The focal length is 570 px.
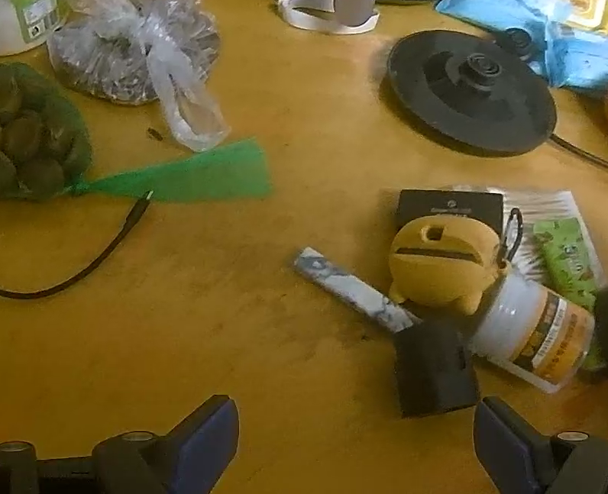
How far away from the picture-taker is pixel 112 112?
1.239 feet

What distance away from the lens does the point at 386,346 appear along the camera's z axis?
30.4cm

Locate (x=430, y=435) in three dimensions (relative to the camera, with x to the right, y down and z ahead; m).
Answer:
(0.065, 0.098, 0.278)

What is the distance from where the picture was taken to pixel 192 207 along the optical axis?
34.0 cm

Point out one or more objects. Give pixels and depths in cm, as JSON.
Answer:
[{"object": "round wooden table", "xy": [2, 334], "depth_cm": 28.1}, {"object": "small black block", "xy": [431, 372], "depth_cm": 25.8}]

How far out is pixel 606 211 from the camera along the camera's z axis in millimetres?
381

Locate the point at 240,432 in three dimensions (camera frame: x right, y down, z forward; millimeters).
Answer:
(-32, 91, 269)

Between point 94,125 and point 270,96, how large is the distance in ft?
0.417

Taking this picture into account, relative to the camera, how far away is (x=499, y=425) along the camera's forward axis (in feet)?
0.362

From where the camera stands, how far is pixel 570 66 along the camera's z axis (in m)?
0.436

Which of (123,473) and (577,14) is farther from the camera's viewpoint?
(577,14)

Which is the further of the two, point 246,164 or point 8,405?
point 246,164

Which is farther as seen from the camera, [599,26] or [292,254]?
[599,26]

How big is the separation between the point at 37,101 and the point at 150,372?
0.188m

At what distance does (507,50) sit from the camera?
457mm

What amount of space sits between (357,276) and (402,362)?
7.0cm

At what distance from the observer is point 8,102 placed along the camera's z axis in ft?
1.028

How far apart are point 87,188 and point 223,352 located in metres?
0.138
